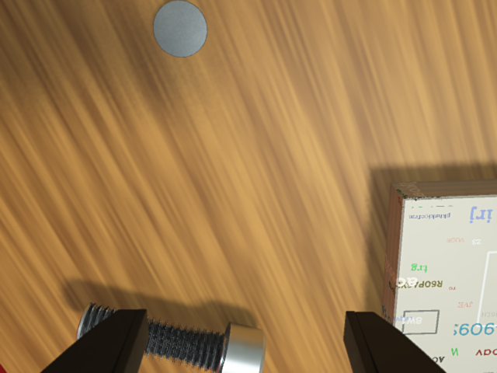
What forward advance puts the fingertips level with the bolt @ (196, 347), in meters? ~0.078m
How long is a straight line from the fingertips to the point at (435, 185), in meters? ~0.123m
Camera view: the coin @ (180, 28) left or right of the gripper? left
